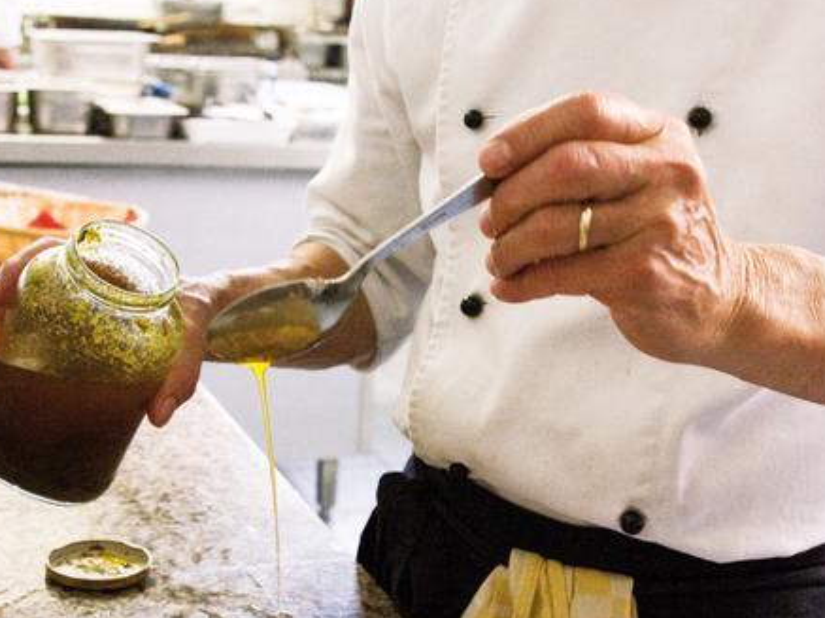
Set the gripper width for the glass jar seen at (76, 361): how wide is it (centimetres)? 8.7 cm.
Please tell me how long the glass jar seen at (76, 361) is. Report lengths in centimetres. 15.0 cm.
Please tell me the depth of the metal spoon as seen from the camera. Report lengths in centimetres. 122.5 cm.
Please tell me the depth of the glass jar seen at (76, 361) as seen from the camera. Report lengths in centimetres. 114.0 cm.
